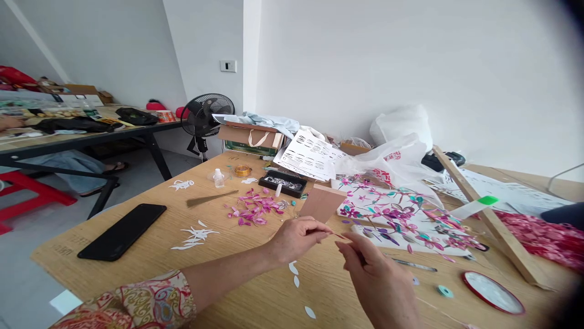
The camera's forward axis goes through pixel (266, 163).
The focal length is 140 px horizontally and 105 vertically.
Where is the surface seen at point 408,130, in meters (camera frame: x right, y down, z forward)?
(0.785, -0.243, 0.789)

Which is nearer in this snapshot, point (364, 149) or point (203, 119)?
point (364, 149)

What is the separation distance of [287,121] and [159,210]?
63.8 cm

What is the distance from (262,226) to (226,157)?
0.474m

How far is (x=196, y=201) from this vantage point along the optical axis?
0.440 meters

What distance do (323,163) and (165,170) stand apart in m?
1.411

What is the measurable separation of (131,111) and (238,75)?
0.872 meters

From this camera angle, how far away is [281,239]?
219 millimetres

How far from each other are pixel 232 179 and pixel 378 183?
613 millimetres

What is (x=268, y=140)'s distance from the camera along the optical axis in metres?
0.643

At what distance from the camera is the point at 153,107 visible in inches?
54.03

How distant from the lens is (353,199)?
0.481 meters

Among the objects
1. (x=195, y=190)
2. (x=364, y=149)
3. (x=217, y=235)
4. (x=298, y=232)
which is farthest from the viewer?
(x=364, y=149)

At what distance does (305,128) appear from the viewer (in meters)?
0.751

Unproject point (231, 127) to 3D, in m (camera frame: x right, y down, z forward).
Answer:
(-0.160, -0.224, 0.659)

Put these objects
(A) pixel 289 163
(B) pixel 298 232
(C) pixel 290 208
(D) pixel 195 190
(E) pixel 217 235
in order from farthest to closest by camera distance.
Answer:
(A) pixel 289 163
(D) pixel 195 190
(C) pixel 290 208
(E) pixel 217 235
(B) pixel 298 232

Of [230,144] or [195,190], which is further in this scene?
[230,144]

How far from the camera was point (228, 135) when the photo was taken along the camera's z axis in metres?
0.687

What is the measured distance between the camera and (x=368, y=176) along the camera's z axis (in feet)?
2.141

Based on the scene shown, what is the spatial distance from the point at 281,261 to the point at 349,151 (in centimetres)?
72.4

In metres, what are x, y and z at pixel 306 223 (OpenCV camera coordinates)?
(0.066, 0.129, 0.235)

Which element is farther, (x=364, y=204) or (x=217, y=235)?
(x=364, y=204)

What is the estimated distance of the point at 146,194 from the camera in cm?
45.5
